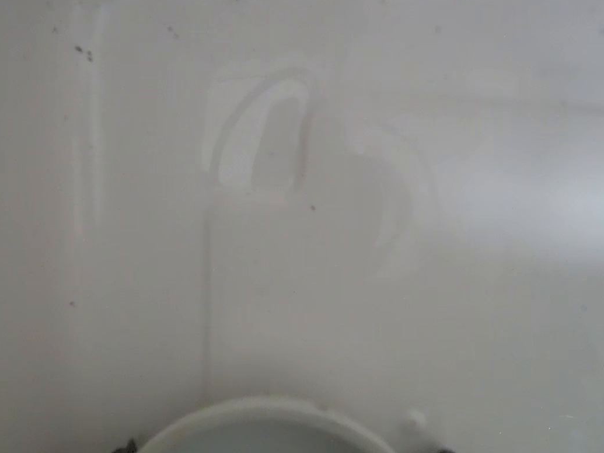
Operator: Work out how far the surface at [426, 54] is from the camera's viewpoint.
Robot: Roughly 81 millimetres.
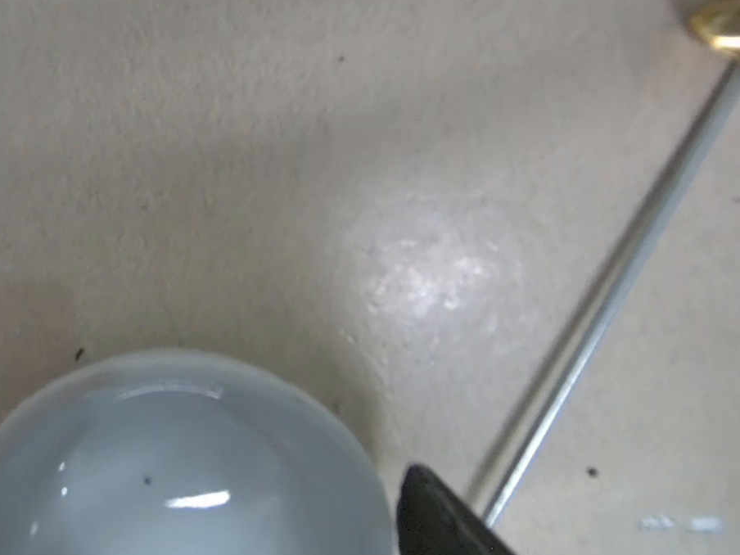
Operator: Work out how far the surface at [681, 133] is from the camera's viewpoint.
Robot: Roughly 110 millimetres.
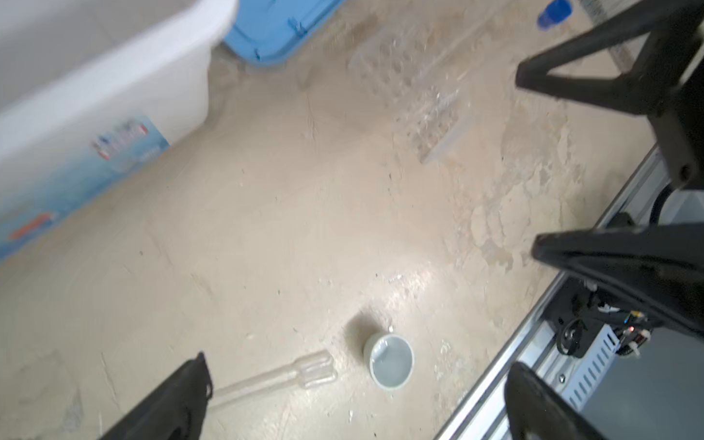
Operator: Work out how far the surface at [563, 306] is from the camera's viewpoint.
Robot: Roughly 405 millimetres.
